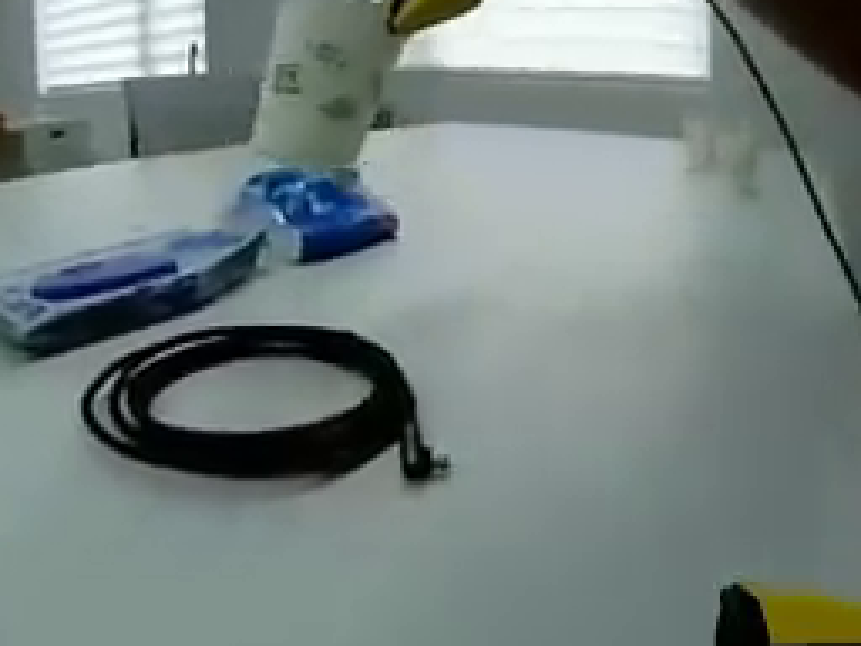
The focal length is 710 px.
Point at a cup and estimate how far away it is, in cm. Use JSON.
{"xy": [331, 48], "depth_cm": 32.4}
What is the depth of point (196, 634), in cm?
16.9
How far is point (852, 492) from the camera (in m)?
0.201
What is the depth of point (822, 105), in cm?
184.3
